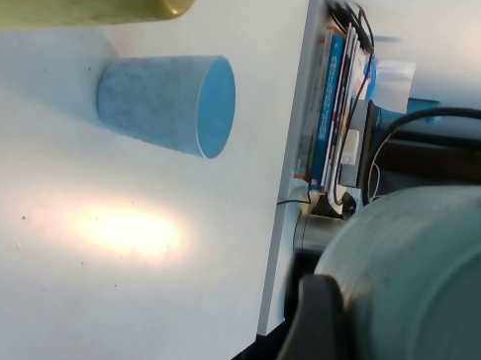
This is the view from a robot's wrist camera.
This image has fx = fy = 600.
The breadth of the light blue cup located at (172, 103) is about 0.065 m.
